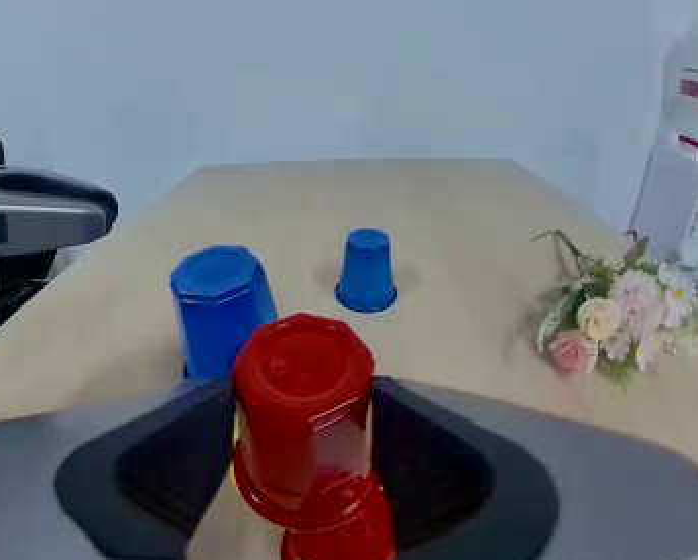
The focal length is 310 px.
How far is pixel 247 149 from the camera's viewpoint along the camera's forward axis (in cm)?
92.0

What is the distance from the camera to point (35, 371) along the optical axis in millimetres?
237

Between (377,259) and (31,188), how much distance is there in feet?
1.024

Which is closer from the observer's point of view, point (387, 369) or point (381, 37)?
point (387, 369)

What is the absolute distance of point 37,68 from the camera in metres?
0.652

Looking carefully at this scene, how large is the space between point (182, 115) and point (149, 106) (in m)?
0.135

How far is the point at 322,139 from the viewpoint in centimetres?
91.6

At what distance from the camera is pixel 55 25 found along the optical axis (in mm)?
580

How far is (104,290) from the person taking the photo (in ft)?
1.174

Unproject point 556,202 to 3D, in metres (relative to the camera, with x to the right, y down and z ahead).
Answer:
(0.466, -0.154, 0.619)

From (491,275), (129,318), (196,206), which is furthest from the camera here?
(196,206)

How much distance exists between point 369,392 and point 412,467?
3.0cm

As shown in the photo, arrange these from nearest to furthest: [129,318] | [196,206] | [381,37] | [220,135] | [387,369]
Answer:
1. [387,369]
2. [129,318]
3. [196,206]
4. [381,37]
5. [220,135]

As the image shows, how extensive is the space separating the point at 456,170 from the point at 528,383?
0.676 metres

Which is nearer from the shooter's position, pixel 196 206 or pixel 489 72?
pixel 196 206

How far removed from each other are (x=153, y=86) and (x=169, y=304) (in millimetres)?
913

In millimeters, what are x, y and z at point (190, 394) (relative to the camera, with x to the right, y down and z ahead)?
(-51, 39, 92)

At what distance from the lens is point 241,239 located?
48.2 cm

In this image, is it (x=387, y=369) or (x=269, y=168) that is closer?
(x=387, y=369)

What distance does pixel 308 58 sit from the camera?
772 millimetres

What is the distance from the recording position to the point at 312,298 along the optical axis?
1.216ft

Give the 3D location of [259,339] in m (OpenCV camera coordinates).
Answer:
(-0.034, 0.024, 0.117)

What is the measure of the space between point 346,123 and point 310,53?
24.6cm
